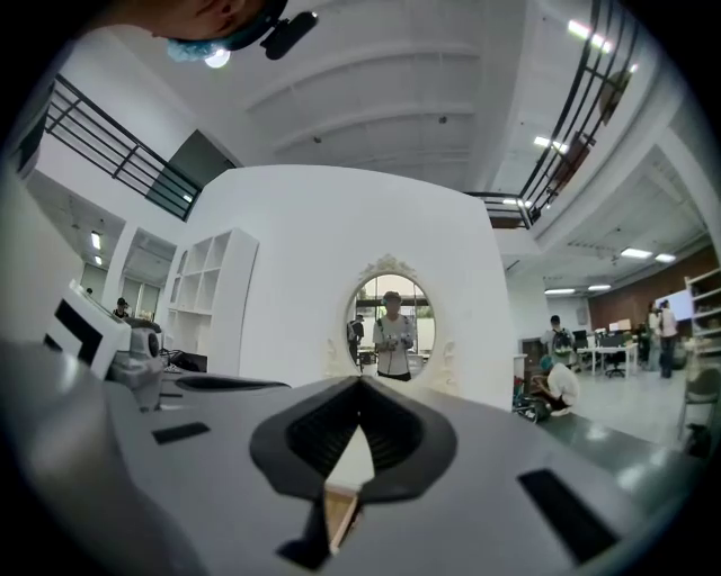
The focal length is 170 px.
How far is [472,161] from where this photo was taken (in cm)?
315.8

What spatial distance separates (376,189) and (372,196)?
68mm

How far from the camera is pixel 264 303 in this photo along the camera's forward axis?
108.0 centimetres

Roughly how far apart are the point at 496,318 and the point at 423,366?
43.7cm

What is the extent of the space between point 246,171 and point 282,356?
94.22 inches

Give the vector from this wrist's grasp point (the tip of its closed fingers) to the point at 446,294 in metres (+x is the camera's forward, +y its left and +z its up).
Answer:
(0.683, -0.421, 0.041)

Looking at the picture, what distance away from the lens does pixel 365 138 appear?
3213 mm

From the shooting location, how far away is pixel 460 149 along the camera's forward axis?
3.012 metres

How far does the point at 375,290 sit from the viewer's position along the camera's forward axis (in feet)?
2.920

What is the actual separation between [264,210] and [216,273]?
728mm

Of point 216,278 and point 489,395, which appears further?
point 216,278

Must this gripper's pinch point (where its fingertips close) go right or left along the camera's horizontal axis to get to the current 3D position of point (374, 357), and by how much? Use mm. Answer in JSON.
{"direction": "right", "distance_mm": 67}

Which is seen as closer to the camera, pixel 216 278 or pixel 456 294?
pixel 456 294

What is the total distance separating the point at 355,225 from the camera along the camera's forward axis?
1.026 meters

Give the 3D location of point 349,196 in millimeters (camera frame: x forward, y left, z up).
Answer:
(1106, 90, 675)

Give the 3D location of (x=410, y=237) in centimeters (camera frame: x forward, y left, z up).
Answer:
(91.2, -26.9, 30.3)

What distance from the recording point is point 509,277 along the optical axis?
2973mm

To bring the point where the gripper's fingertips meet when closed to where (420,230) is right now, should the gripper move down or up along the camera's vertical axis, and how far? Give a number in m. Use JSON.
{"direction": "up", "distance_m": 0.405}

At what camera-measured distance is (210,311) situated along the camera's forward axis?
0.878 metres

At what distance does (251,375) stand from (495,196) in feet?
13.998

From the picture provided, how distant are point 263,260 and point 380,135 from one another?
4.053 m

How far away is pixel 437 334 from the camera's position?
2.405 feet

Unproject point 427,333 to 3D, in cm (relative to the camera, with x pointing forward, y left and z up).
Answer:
(77.9, -31.3, -20.1)

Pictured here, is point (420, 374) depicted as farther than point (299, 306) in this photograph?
No

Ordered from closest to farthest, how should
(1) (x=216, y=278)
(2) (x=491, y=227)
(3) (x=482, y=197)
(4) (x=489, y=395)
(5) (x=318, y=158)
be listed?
(4) (x=489, y=395) → (2) (x=491, y=227) → (1) (x=216, y=278) → (3) (x=482, y=197) → (5) (x=318, y=158)

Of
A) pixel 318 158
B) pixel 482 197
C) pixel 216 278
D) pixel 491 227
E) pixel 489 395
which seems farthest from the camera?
pixel 318 158

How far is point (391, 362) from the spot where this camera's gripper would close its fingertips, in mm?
760
